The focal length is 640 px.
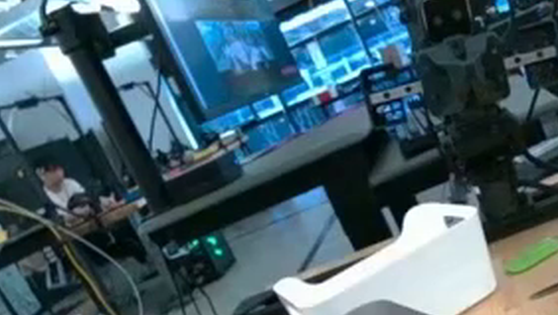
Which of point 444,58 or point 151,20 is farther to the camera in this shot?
point 151,20

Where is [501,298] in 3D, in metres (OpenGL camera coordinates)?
(0.204, -0.128, -0.558)

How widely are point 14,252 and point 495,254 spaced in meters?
4.41

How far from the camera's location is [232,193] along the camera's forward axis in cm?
117.8

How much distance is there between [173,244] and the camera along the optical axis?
123.2cm

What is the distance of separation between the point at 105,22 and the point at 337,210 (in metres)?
0.57

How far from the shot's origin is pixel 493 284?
1.903 feet

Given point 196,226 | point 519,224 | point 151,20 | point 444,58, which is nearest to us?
point 444,58

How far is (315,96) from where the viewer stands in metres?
4.61

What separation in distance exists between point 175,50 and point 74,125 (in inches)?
176.18

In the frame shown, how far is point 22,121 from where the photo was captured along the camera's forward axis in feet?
18.19

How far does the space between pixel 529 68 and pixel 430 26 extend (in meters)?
0.10

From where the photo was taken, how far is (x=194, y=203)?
121.4 centimetres

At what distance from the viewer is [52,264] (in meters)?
4.80

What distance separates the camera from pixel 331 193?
1.13 m

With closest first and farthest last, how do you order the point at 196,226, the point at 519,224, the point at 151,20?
the point at 519,224, the point at 151,20, the point at 196,226

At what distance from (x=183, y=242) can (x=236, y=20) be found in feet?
1.56

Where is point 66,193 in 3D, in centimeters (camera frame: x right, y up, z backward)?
(-140.0, -26.2, -471.7)

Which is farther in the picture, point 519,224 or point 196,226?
point 196,226

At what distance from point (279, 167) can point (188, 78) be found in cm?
21.6

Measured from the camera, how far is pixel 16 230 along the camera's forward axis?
466.5 centimetres

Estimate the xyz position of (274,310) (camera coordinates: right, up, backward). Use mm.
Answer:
(-5, -191, -807)

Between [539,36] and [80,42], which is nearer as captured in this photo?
[539,36]
